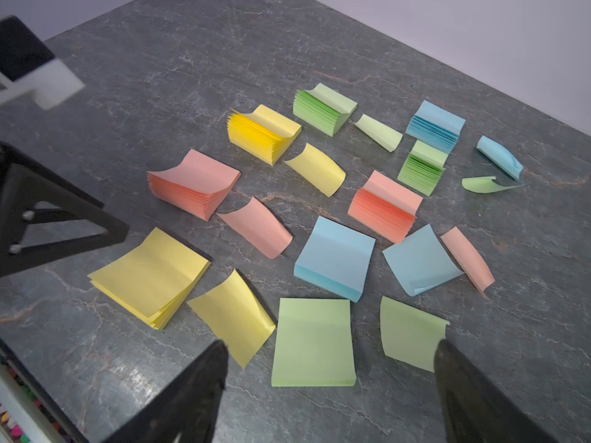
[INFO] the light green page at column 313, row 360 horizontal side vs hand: Left
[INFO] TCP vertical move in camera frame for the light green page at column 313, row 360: Down
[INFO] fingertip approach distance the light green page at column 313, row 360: 9.5cm
